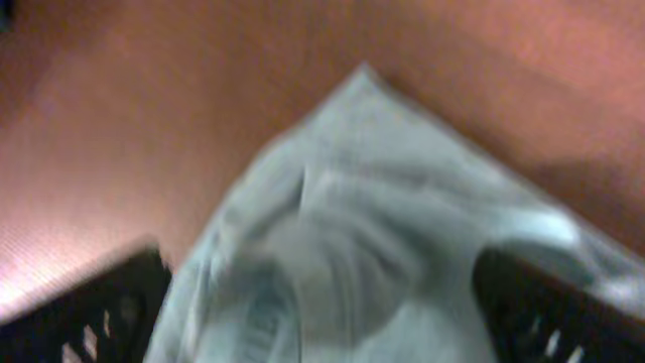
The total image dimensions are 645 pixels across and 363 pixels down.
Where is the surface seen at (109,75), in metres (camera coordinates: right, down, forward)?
(-0.124, -0.062, 0.191)

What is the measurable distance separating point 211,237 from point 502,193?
144mm

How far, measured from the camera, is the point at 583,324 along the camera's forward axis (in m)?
0.07

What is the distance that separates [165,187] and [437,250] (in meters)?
0.14

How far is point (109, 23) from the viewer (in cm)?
19.5

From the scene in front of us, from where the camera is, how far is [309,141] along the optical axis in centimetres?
16.8

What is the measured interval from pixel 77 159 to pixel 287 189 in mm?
129

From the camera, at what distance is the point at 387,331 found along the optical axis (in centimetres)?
15.5

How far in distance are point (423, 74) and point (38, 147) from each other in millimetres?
224

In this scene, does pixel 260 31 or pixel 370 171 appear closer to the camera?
pixel 370 171

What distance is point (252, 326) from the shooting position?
16.0 centimetres

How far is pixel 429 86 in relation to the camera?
0.17 metres

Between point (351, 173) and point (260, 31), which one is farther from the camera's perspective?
point (260, 31)

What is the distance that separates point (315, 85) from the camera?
17.4cm

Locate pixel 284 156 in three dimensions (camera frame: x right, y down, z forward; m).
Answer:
(-0.018, -0.012, 0.168)

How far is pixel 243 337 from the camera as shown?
160 millimetres

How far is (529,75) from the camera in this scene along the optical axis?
0.16m

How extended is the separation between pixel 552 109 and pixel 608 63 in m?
0.03

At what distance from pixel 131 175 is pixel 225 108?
2.58 inches

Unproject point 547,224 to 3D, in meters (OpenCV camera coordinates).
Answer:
(0.102, 0.020, 0.144)
